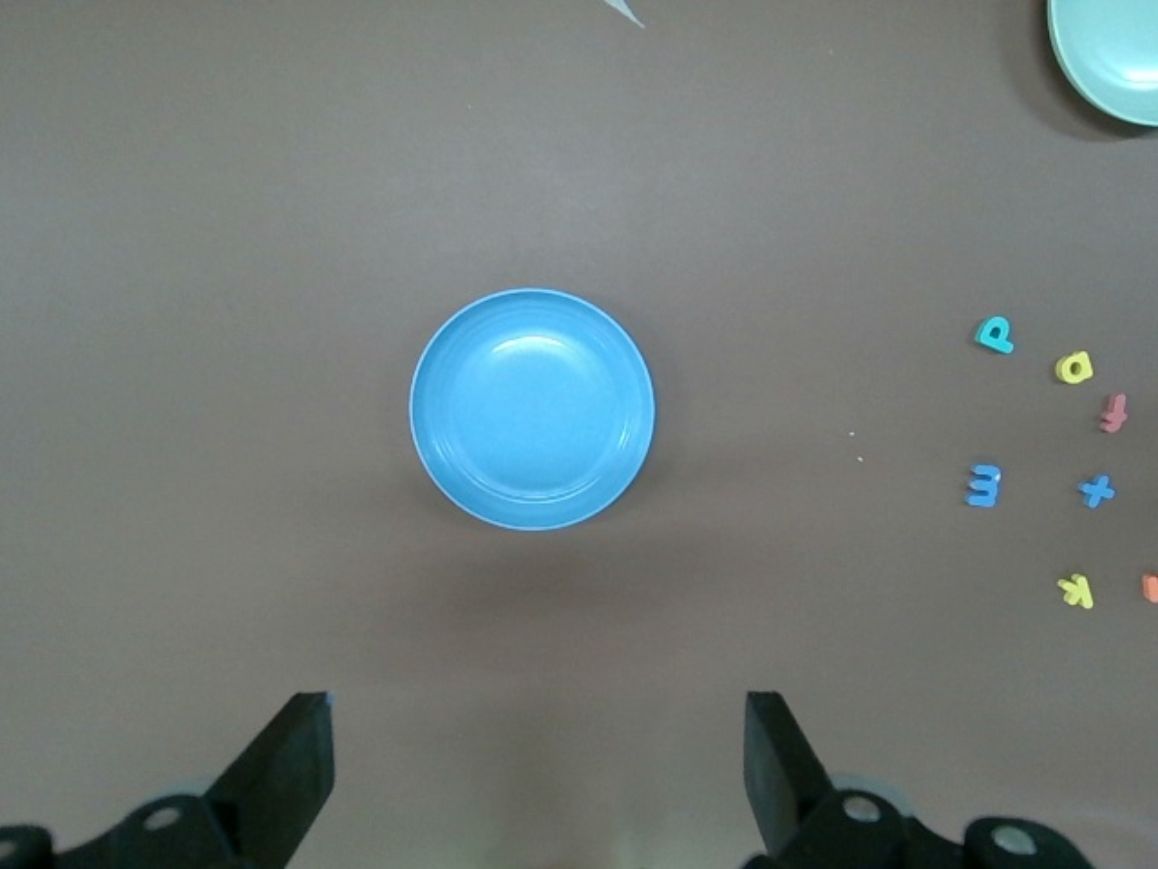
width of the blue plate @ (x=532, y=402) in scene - 20 cm
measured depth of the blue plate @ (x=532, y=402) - 58 cm
